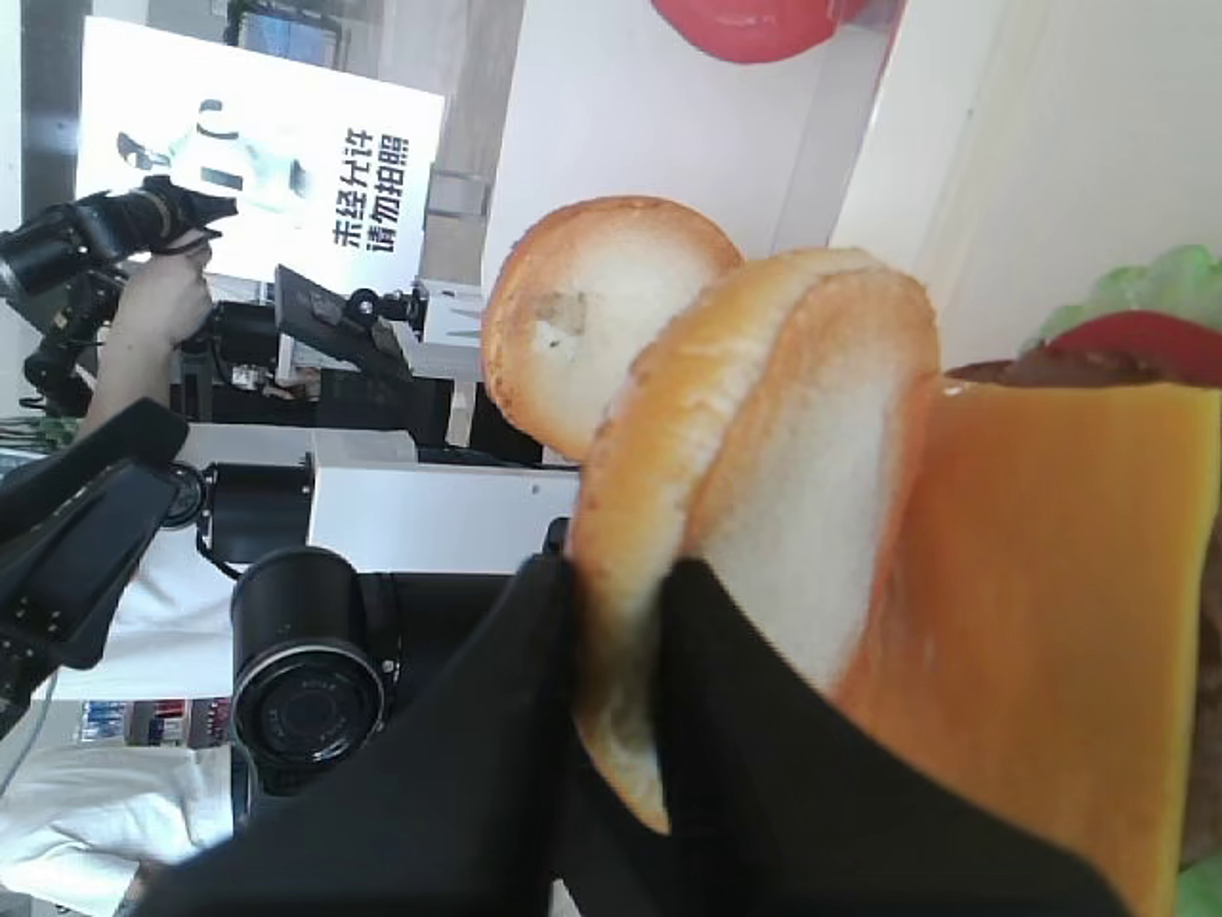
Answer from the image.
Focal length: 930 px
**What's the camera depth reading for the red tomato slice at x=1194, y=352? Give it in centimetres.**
15.4 cm

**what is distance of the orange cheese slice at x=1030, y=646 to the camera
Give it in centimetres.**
15.2 cm

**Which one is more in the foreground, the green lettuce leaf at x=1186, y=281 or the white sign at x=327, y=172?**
the green lettuce leaf

